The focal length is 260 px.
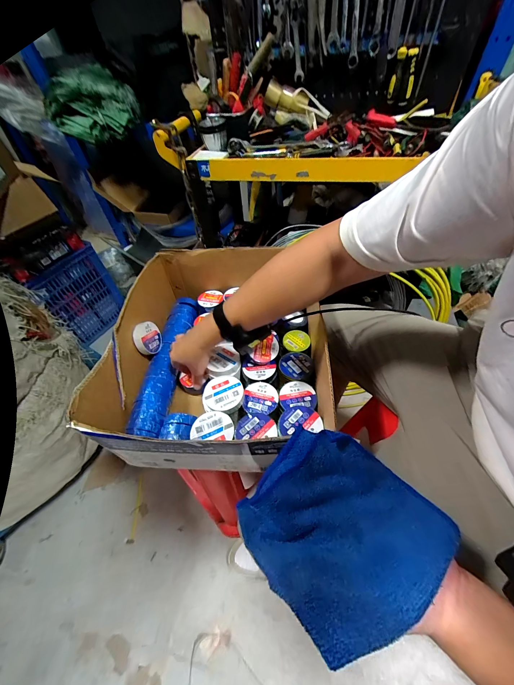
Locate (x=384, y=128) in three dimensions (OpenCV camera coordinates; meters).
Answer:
(0.336, -0.563, 0.682)

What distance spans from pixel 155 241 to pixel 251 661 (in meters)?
1.607

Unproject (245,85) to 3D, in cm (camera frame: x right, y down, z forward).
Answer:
(-2.9, -63.8, 64.2)

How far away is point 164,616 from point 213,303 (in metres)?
0.806

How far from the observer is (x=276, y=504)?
0.228 metres

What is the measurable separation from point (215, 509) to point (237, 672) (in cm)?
33.2

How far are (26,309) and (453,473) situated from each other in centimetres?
88.0

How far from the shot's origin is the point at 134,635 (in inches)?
25.09

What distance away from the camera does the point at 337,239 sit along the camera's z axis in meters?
0.299

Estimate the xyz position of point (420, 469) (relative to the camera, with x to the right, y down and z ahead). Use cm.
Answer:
(21.4, 16.6, 33.8)

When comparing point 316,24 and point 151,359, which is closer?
point 151,359

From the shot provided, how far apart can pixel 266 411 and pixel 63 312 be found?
1044mm

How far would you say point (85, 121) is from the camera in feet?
3.256

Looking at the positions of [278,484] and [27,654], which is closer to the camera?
[278,484]

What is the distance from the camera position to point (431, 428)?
13.92 inches

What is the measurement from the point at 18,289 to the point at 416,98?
1.143 metres

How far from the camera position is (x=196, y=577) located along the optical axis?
2.335 ft

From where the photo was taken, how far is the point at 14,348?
1.867ft

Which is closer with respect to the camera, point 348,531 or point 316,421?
point 348,531

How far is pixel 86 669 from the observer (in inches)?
23.59

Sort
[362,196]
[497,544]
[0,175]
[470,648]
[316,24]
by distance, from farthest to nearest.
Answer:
[362,196] → [0,175] → [316,24] → [497,544] → [470,648]

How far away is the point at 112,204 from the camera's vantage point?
1.366 metres

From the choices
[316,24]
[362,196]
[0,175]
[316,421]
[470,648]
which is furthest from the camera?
[362,196]
